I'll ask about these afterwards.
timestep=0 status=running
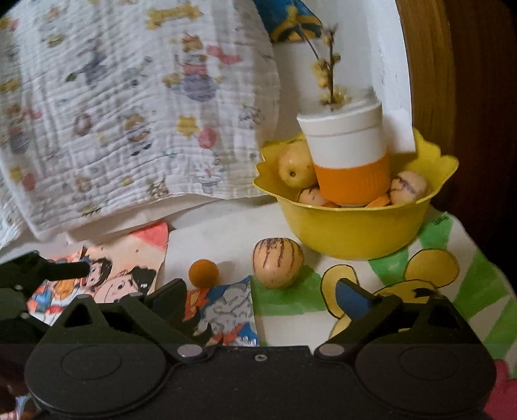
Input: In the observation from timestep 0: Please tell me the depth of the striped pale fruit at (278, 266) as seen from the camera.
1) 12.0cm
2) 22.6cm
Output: 2) 22.6cm
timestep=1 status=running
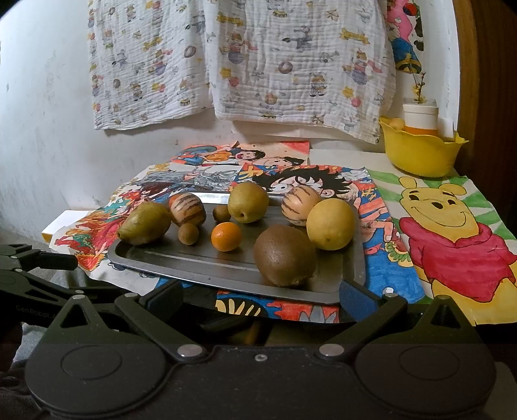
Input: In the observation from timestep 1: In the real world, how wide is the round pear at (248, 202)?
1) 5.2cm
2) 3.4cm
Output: 1) 5.2cm
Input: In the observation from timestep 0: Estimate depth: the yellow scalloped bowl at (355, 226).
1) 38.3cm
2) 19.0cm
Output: 2) 19.0cm
